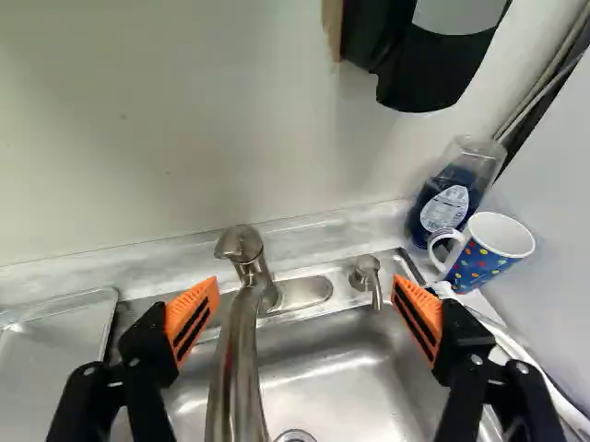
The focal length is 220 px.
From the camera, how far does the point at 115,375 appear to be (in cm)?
10.1

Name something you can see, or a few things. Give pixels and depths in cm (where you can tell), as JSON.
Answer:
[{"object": "white cable", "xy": [525, 354]}, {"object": "faucet", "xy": [243, 313], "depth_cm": 20.6}, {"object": "blue dotted mug", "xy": [482, 254], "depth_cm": 31.8}, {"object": "bottle", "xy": [448, 203], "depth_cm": 35.3}]

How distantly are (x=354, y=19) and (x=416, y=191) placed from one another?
320 mm

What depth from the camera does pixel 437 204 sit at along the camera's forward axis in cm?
36.7

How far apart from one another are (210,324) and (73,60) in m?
0.37

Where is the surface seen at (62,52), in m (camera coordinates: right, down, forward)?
(-0.215, -0.159, 0.182)

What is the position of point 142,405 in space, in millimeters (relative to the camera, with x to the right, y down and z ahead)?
(-64, 70, 85)

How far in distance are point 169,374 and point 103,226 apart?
1.070 ft

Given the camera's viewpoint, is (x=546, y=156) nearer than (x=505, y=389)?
No

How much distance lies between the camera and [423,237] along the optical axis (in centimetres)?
42.3

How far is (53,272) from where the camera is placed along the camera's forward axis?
35.0cm

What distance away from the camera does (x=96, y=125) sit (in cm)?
23.2

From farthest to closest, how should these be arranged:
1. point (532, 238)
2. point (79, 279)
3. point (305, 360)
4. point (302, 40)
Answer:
1. point (305, 360)
2. point (79, 279)
3. point (532, 238)
4. point (302, 40)

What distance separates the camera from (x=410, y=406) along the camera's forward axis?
439mm

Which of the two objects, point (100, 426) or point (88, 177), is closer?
point (100, 426)

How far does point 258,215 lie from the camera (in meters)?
0.40

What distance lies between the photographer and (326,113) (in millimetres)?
286

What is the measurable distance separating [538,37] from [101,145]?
55.0 centimetres
